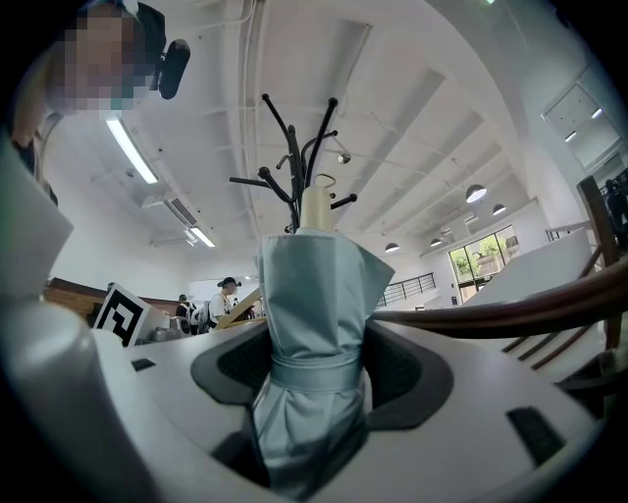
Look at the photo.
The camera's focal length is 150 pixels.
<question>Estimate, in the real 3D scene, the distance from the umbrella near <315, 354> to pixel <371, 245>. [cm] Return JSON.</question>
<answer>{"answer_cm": 570}</answer>
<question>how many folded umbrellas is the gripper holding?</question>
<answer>just one</answer>
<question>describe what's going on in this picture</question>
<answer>a gripper is holding a folded light blue-grey umbrella upright in a big white room with a high ceiling. a dark coat stand rises behind it, and a few people are around, including one at the upper left whose face is pixelated. there's also a black and white marker panel on the left and a window on the right.</answer>
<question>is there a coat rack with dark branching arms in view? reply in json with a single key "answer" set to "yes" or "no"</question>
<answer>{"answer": "yes"}</answer>
